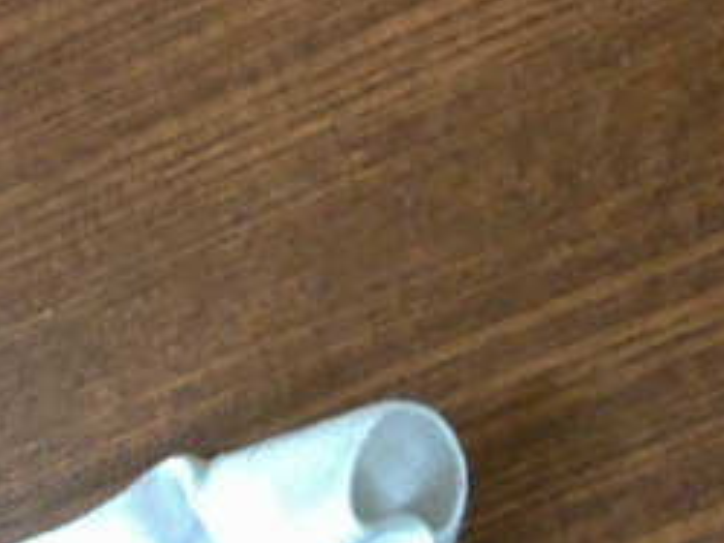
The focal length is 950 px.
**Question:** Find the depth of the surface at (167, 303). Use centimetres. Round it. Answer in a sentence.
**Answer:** From the lens, the surface at (167, 303) is about 12 centimetres away.

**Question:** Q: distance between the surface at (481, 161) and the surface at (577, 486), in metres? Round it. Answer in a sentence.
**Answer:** The segment joining the surface at (481, 161) and the surface at (577, 486) has a length of 0.04 metres.

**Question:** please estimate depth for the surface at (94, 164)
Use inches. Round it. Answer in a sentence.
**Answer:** The range from the camera to the surface at (94, 164) is 5 inches.

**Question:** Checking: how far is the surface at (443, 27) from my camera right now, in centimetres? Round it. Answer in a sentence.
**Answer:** From the viewpoint of this photo, the surface at (443, 27) is 13 centimetres away.

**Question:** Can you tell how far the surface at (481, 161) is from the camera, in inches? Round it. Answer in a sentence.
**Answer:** Looking through the camera, the surface at (481, 161) is about 5 inches away.

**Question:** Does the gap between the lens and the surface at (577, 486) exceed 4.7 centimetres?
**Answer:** yes

